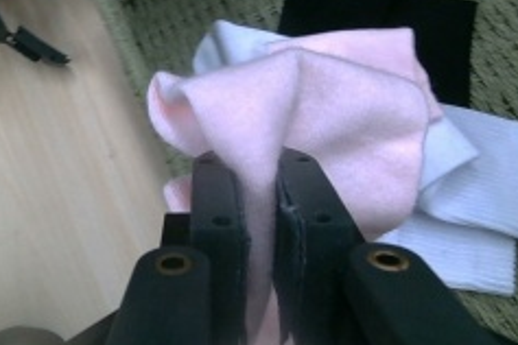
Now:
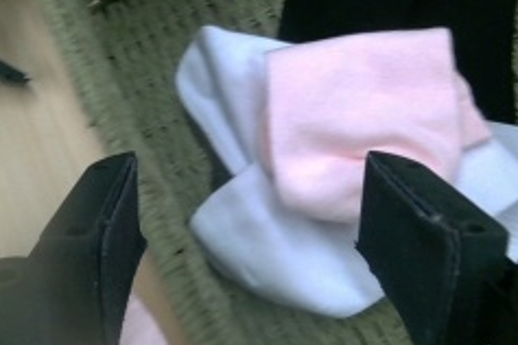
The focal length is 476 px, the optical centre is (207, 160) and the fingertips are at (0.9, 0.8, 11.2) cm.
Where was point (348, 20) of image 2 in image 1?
[335, 18]
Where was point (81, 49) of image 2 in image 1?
[127, 38]
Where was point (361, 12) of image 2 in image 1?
[346, 11]
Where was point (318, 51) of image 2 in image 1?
[307, 44]
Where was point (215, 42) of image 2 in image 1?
[226, 34]
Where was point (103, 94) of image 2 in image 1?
[142, 74]
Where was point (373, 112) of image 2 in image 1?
[349, 95]
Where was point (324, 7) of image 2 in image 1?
[317, 6]
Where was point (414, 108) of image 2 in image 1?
[382, 92]
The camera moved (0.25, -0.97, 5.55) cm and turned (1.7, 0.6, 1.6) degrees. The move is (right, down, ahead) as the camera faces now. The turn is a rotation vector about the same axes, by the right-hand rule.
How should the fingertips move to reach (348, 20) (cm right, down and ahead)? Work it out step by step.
Match in image 1: (335, 18)
Lens distortion: small
With the camera's turn undone = (335, 18) rotated by (-1.7, -0.6, -1.6) degrees = (325, 30)
Disparity in x = 325 - 348 = -23 px
Pixels from centre = 325 - 207 = 118 px
Depth = (focal length * move right - pixels from centre * move ahead) / disparity = (476 * 0.25 - 118 * 5.55) / (-23) = (119 - 654.9) / (-23) = -535.9 / (-23) = 23.3 cm
Right of the camera = (x - centre x) * depth / focal length = (348 - 207) * 23.3 / 476 = 6.9 cm
Down from the camera = (y - centre y) * depth / focal length = (20 - 160) * 23.3 / 476 = -6.9 cm
Offset = (right, down, depth) - fingertips = (6.9, -6.9, 23.3) - (0.9, 0.8, 11.2) = (6.0, -7.7, 12.1) cm
Between the fingers? no
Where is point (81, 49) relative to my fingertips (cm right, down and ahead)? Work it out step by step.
Match in image 1: (127, 38)
Lens distortion: small
With the camera's turn undone = (127, 38) rotated by (-1.7, -0.6, -1.6) degrees = (119, 55)
Disparity in x = 119 - 81 = 38 px
Pixels from centre = 119 - 207 = -88 px
Depth = (focal length * move right - pixels from centre * move ahead) / disparity = (476 * 0.25 - (-88) * 5.55) / 38 = (119 - (-488.4)) / 38 = 607.4 / 38 = 16.0 cm
Right of the camera = (x - centre x) * depth / focal length = (81 - 207) * 16.0 / 476 = -4.2 cm
Down from the camera = (y - centre y) * depth / focal length = (49 - 160) * 16.0 / 476 = -3.7 cm
Offset = (right, down, depth) - fingertips = (-4.2, -3.7, 16.0) - (0.9, 0.8, 11.2) = (-5.1, -4.5, 4.8) cm
Between the fingers? no
